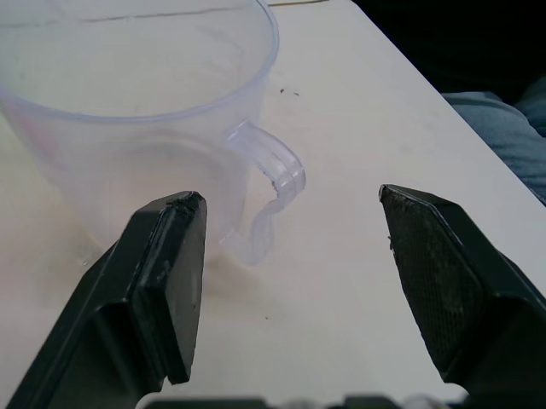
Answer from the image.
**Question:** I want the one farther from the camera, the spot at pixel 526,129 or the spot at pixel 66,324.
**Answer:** Looks like the spot at pixel 526,129.

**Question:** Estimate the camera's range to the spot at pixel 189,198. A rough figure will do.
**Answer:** Maybe 8 centimetres.

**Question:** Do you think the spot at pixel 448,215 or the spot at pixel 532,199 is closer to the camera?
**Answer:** Should be the spot at pixel 448,215.

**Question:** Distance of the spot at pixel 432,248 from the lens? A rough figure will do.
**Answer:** Somewhere near 7 centimetres.

